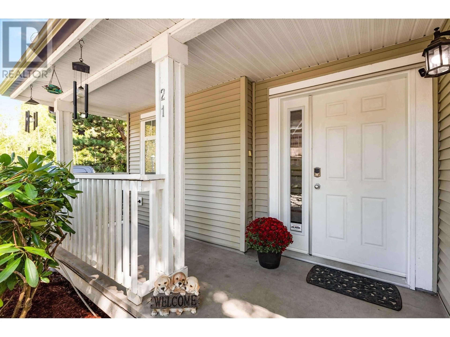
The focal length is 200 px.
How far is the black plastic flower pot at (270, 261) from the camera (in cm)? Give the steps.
Opposite edges: (257, 256), (281, 256)
Physical size ~ 27.4 cm
Size in pixels = 281 - 257 = 24 px
Depth = focal length * physical size / size in pixels = 200 * 27.4 / 24 = 228.3 cm
